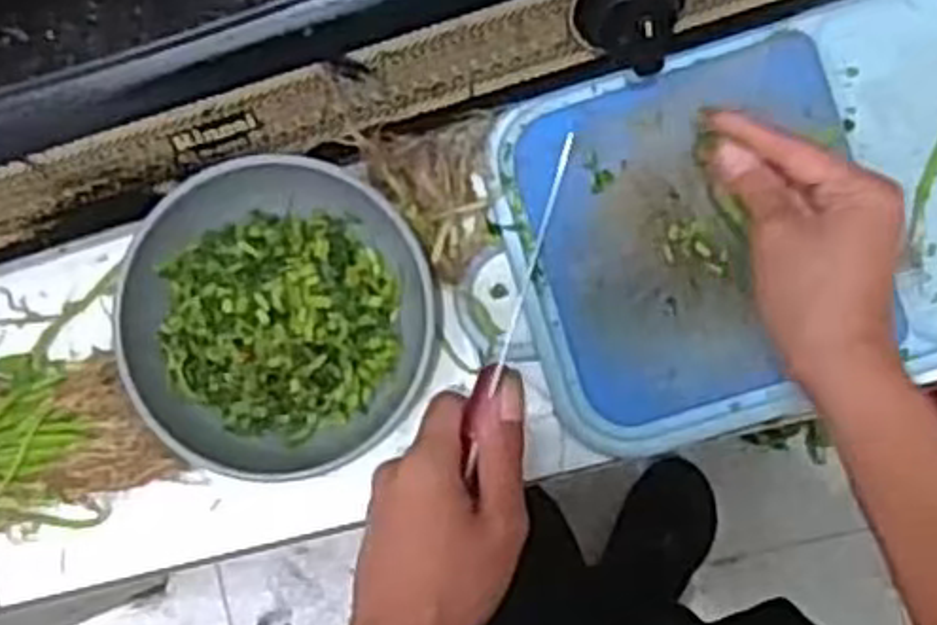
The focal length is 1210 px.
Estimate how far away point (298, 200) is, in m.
0.595
